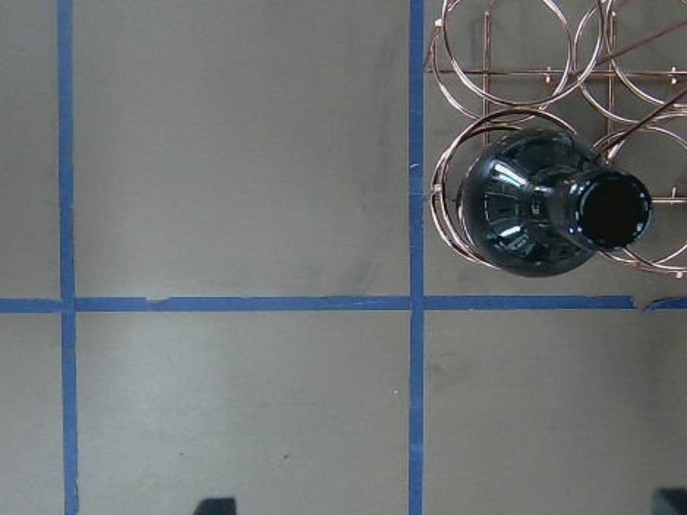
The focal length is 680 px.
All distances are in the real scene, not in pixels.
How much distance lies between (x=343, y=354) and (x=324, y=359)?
0.045 feet

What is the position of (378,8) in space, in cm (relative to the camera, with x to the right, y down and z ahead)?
(2.4, -17.3, 46.7)

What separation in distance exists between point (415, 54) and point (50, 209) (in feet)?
0.906

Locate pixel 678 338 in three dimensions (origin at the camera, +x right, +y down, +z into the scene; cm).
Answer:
(23.8, 5.8, 46.6)

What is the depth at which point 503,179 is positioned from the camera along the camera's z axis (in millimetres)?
305

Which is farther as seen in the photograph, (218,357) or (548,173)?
(218,357)

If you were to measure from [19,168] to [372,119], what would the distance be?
248 mm

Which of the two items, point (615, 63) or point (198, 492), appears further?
point (198, 492)

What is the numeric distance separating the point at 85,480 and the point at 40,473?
0.107 ft

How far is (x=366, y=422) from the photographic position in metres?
0.483

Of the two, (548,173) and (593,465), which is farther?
(593,465)

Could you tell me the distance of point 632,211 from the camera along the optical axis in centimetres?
21.6

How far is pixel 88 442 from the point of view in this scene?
0.496 metres

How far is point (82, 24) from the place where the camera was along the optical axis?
0.480 meters

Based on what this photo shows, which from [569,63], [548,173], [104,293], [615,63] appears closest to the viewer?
[548,173]

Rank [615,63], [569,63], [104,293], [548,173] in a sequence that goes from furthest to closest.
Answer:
[104,293] > [615,63] > [569,63] > [548,173]

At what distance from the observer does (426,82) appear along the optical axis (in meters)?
0.468

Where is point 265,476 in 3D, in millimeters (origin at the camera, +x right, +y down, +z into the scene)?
(-55, 156, 489)

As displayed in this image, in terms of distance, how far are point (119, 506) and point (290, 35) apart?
1.164 ft

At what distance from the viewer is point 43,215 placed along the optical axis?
489 millimetres

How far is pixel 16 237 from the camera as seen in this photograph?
0.491 meters

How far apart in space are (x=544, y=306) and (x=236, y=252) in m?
0.220

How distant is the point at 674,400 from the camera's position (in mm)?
468
